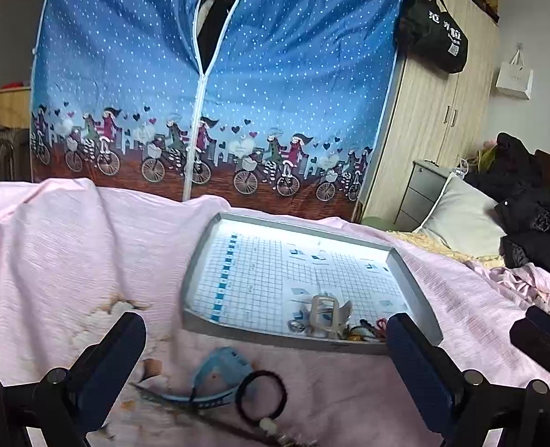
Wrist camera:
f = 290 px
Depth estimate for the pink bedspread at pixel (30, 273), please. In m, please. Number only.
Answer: 0.252
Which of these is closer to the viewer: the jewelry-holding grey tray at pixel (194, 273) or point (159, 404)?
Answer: point (159, 404)
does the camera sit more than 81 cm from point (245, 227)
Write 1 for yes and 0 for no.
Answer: 0
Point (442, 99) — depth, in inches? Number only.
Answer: 46.0
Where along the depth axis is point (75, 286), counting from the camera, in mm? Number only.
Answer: 276
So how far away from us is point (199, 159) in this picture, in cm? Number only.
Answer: 103.1
